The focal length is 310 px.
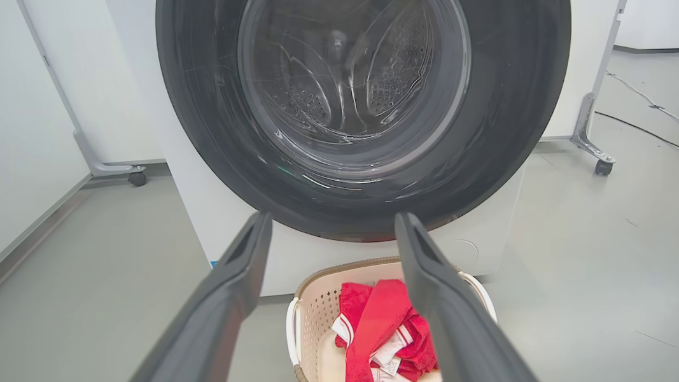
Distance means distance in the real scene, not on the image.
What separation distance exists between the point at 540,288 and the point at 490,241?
17.5 cm

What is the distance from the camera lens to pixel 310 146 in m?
0.504

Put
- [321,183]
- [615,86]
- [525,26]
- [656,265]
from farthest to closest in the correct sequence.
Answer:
[615,86], [656,265], [321,183], [525,26]

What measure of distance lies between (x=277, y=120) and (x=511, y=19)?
334mm

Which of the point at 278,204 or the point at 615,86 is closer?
the point at 278,204

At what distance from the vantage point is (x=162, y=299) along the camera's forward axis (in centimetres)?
68.9

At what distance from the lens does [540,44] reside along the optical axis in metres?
0.331

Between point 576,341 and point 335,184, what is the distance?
0.508m

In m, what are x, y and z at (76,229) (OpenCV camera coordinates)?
(-0.788, 0.117, 0.919)

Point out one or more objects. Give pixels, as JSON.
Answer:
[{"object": "cable", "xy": [678, 118]}]

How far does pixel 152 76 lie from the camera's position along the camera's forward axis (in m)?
0.403

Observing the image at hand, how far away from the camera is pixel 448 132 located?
435mm

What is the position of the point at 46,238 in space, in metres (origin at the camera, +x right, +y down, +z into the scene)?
(-0.859, 0.141, 0.892)

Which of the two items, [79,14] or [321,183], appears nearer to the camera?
[321,183]

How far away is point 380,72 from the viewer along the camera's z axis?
454 mm

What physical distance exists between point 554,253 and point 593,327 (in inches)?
7.65

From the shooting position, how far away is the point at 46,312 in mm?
672

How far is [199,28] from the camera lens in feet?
1.180
